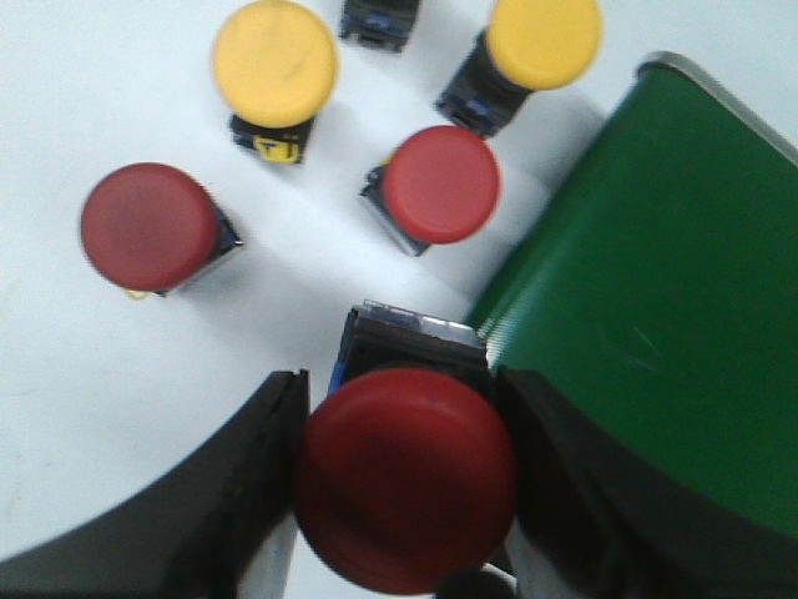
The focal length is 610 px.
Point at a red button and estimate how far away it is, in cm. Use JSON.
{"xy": [147, 224], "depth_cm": 18.0}
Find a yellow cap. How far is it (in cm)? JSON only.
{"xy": [276, 59], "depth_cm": 18.7}
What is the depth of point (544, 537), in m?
0.093
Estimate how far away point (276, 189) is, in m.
0.259
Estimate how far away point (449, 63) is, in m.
0.268
